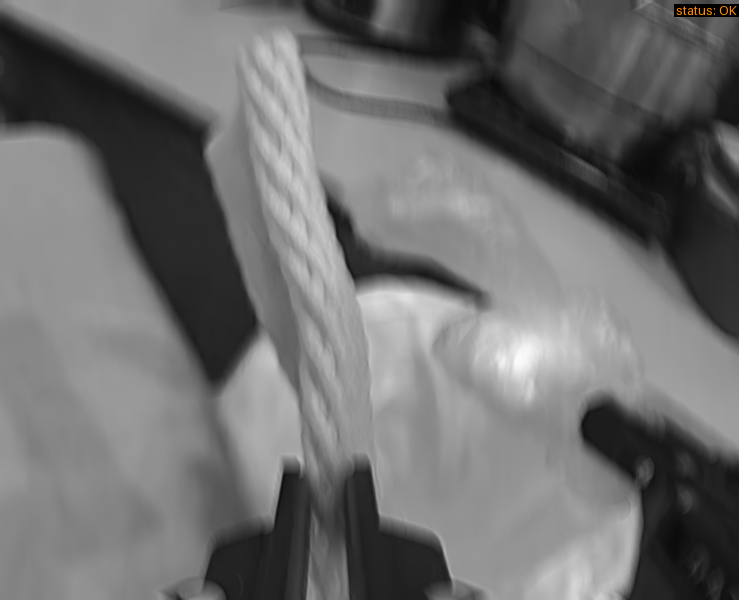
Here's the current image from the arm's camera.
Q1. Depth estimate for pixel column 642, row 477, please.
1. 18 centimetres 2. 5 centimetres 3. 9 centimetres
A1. 1. 18 centimetres

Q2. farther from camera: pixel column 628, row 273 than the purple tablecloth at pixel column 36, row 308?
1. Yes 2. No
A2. 1. Yes

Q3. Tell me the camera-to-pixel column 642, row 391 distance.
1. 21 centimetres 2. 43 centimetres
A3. 1. 21 centimetres

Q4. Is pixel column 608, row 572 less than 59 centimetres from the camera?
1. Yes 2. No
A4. 1. Yes

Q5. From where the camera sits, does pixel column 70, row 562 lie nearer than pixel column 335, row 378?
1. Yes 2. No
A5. 2. No

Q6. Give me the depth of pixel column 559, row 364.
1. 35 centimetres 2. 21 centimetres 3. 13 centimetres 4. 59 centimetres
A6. 2. 21 centimetres

